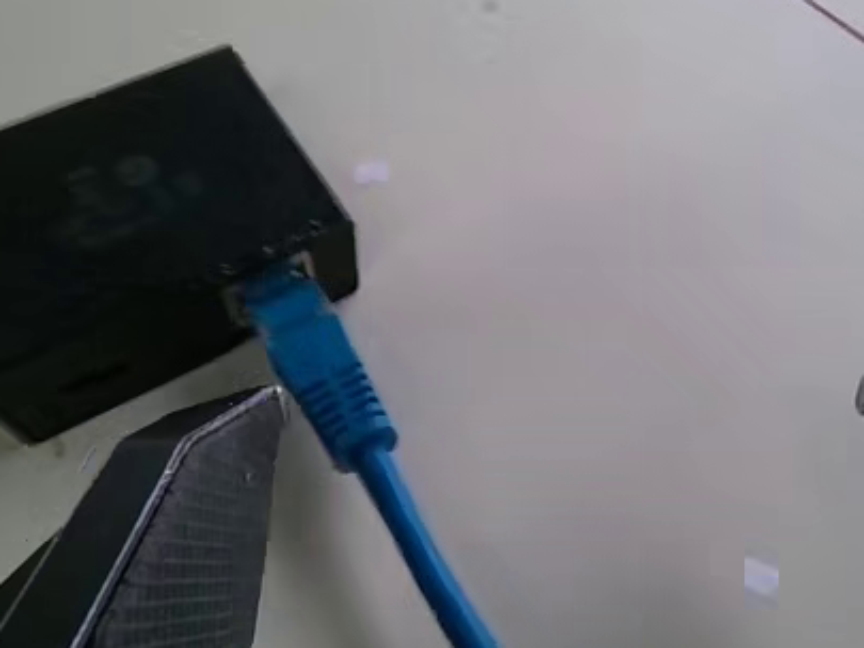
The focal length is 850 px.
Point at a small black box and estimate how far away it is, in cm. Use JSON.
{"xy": [86, 237], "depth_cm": 13.0}
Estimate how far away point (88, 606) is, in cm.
5.9
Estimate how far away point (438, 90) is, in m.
0.184
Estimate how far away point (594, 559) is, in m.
0.129
